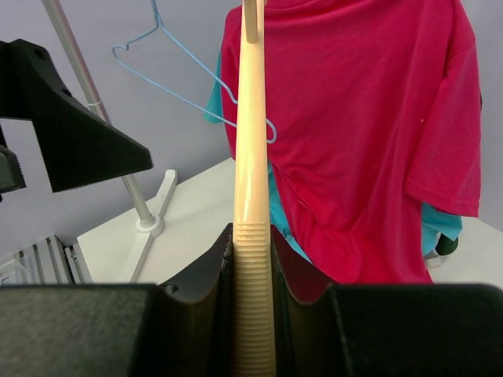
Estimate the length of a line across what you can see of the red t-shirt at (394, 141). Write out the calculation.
Real size ≈ 29.2 cm
Edge pixels: (276, 141), (479, 141)
Size in pixels = 479 − 276 = 203 px
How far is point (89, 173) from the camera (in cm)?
19.6
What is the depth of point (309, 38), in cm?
40.1
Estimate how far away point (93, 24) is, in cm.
55.2
